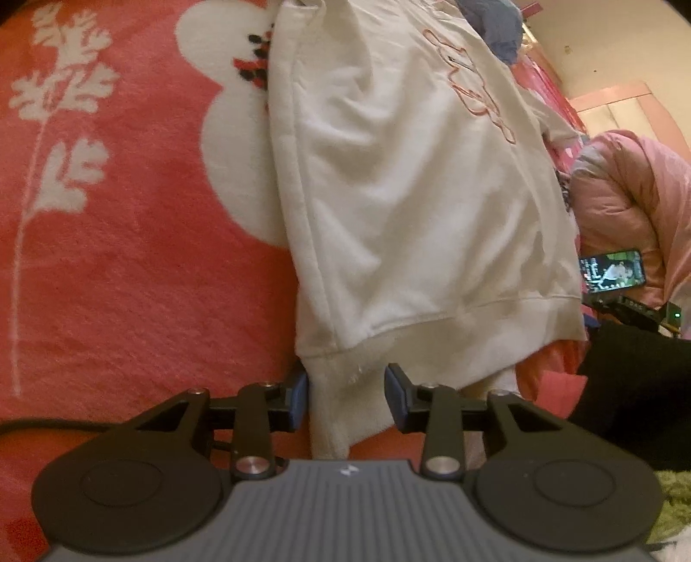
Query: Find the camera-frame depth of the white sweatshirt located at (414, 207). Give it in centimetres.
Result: 20
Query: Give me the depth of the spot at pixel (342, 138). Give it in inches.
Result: 7
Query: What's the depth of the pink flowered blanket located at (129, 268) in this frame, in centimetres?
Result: 12
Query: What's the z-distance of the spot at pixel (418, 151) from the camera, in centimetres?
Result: 21
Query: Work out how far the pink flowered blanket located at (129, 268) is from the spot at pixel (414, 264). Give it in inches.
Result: 6
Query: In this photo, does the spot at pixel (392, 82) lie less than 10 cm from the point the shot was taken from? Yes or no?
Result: no
